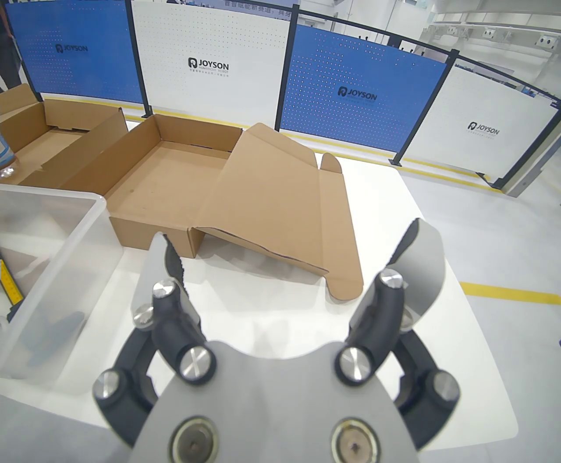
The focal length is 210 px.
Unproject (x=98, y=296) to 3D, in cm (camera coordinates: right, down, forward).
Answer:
(-23.0, 9.2, 25.6)

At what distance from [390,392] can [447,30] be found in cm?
356.5

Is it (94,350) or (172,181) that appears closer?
(94,350)

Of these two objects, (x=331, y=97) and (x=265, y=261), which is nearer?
(x=265, y=261)

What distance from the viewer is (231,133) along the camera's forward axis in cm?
48.8

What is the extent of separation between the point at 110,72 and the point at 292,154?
274.5cm

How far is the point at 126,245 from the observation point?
305mm

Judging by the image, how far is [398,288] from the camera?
0.075 metres

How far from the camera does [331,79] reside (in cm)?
193.8

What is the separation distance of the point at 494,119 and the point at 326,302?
2.926m

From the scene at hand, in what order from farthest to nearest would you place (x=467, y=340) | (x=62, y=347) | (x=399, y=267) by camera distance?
(x=467, y=340) → (x=62, y=347) → (x=399, y=267)

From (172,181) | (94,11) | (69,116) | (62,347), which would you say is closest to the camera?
(62,347)

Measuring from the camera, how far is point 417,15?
2031 mm

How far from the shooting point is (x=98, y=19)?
1699 millimetres

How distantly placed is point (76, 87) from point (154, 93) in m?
0.970

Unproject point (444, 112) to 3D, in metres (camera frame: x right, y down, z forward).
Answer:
(1.646, -1.114, 1.990)

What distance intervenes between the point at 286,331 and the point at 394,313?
0.734 feet

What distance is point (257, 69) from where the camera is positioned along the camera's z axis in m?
1.940

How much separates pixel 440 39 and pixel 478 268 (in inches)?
102.86

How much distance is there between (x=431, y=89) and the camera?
1.885 m

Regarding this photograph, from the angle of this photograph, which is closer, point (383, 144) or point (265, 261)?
point (265, 261)

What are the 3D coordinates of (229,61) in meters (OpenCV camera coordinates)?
(-0.472, -1.531, 1.909)

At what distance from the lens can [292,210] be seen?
14.38 inches
